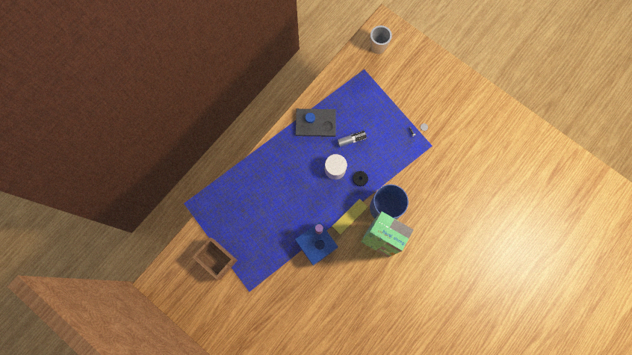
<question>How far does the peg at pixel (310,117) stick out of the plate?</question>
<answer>0.011 metres.</answer>
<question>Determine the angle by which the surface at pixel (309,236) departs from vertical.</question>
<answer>90 deg.</answer>
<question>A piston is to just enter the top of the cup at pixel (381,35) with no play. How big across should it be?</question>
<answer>0.044 metres.</answer>
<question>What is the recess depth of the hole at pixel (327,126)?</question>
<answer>0.004 metres.</answer>
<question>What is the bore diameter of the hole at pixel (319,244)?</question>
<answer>0.022 metres.</answer>
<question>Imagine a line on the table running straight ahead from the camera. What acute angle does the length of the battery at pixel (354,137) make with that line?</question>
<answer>70 deg.</answer>
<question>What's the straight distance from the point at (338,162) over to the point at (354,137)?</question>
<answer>0.084 metres.</answer>
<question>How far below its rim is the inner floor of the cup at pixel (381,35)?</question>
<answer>0.060 metres.</answer>
